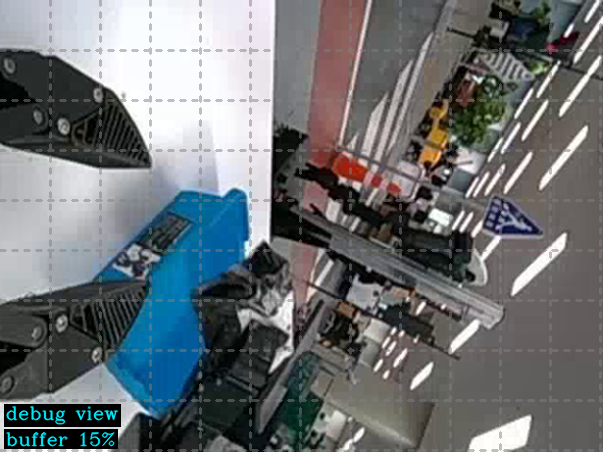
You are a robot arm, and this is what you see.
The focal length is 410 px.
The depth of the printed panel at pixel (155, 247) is 43 centimetres.
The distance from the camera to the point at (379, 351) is 918 centimetres.
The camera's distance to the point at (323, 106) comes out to 330 centimetres.
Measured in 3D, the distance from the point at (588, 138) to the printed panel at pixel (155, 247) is 701 centimetres.
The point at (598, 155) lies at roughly 535 centimetres from the camera.
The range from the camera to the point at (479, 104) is 1049 centimetres.
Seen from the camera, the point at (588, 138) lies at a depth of 590 centimetres.
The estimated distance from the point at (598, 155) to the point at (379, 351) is 571 centimetres.
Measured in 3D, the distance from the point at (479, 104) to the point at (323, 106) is 865 centimetres.
